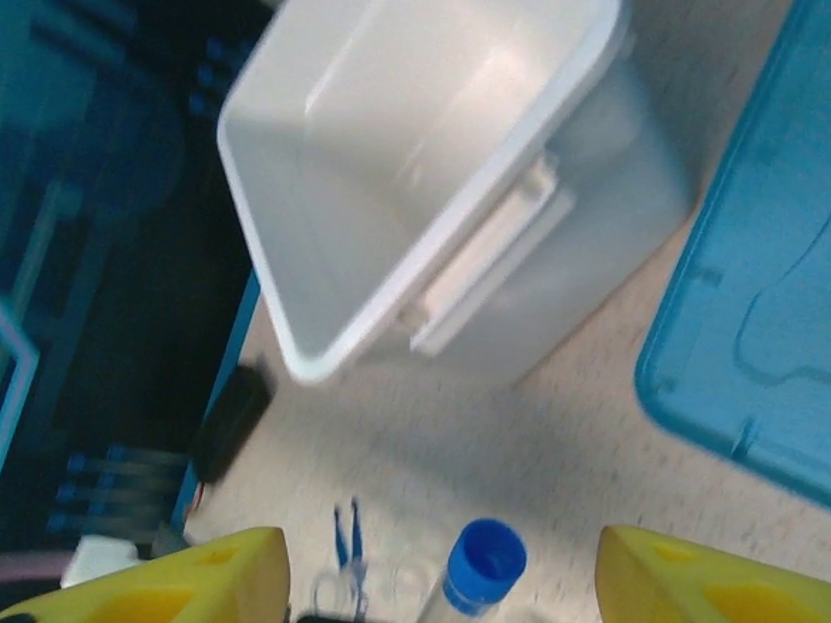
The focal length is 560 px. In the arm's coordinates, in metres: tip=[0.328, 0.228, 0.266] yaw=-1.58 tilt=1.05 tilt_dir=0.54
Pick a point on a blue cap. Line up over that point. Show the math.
Blue cap: at (485, 562)
Spot straight below the gripper: (790, 557)
Offset right in the picture ≈ -0.011 m
Offset up in the picture ≈ -0.001 m
Picture right, in the arm's axes = (cos(yaw), sin(yaw)) = (cos(-1.58), sin(-1.58)) = (-0.009, -1.000)
Picture up, in the arm's axes = (-sin(yaw), cos(yaw)) = (1.000, -0.009)
Move = offset right × picture right + offset up × picture up = -0.011 × (-0.009, -1.000) + (-0.001) × (1.000, -0.009) = (-0.001, 0.011) m
New position = tip + move = (0.328, 0.228) + (-0.001, 0.011) = (0.327, 0.239) m
Length of the move = √((-0.001)² + 0.011²) = 0.011 m
Already lined up (within 0.02 m)? 0.011 < 0.02, so yes
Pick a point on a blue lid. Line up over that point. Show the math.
Blue lid: at (761, 366)
Spot straight below the gripper: (790, 557)
Offset right in the picture ≈ 0.007 m (as if seen from straight overhead; perspective puts the point's pixel left of the landing spot)
Offset up in the picture ≈ 0.096 m
Picture right, in the arm's axes = (cos(yaw), sin(yaw)) = (cos(-1.58), sin(-1.58)) = (-0.009, -1.000)
Picture up, in the arm's axes = (-sin(yaw), cos(yaw)) = (1.000, -0.009)
Move = offset right × picture right + offset up × picture up = 0.007 × (-0.009, -1.000) + 0.096 × (1.000, -0.009) = (0.096, -0.008) m
New position = tip + move = (0.328, 0.228) + (0.096, -0.008) = (0.424, 0.220) m
Length of the move = √(0.096² + (-0.008)²) = 0.096 m
Already lined up (within 0.02 m)? 0.096 ≥ 0.02, so no
